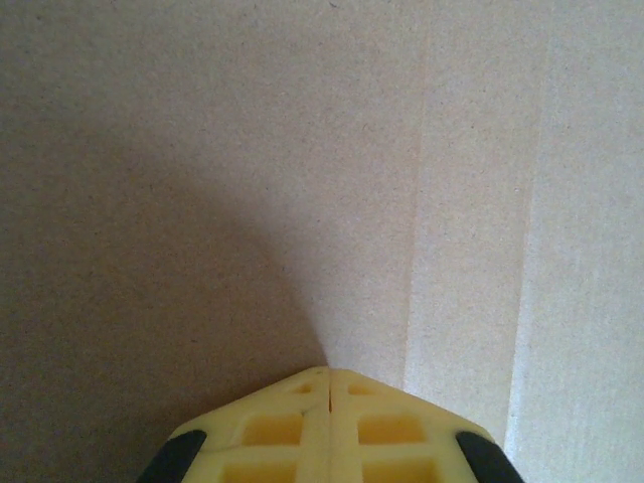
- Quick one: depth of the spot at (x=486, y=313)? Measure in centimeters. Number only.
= 12.5
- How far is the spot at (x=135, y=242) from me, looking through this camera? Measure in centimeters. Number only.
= 6.9
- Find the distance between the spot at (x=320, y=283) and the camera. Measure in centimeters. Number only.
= 9.1
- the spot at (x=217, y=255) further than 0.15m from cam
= No
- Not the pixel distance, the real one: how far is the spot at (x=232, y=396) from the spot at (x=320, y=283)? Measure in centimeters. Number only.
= 3.1
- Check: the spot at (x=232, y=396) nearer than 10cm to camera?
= Yes
